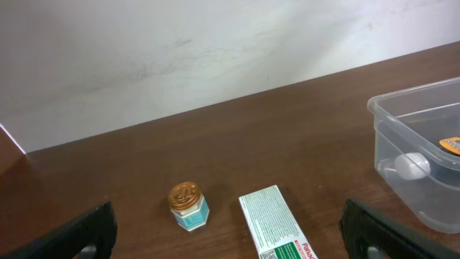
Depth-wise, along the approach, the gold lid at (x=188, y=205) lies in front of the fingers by 5 inches.
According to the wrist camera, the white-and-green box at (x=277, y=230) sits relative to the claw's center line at 5 inches down.
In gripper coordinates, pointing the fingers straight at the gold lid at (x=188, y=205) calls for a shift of 2 inches left and 5 inches down.
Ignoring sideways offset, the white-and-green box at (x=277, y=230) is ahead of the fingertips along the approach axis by 4 inches.
